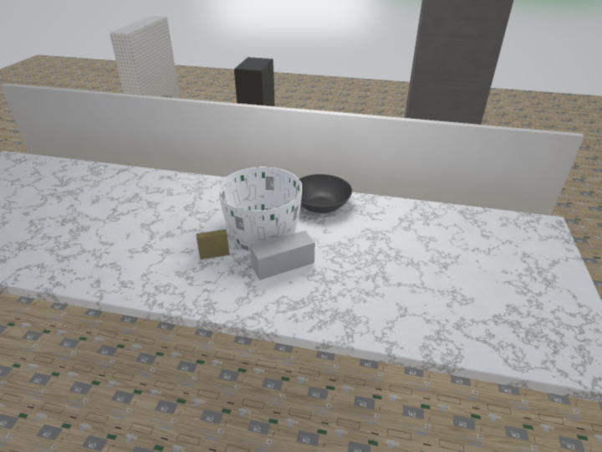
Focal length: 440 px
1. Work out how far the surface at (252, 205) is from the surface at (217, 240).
21.2 centimetres
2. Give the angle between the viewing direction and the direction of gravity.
54 degrees
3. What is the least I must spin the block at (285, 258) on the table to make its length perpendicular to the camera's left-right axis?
64 degrees
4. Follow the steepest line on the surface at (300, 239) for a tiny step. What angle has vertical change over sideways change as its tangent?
0 degrees
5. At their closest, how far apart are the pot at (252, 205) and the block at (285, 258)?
2.2 centimetres
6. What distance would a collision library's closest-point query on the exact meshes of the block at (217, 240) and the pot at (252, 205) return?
1.6 centimetres
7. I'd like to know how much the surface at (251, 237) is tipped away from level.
81 degrees
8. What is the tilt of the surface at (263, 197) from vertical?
9 degrees
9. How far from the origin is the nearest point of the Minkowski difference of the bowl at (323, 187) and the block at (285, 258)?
13.4 centimetres
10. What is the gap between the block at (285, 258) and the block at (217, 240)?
7.8 centimetres
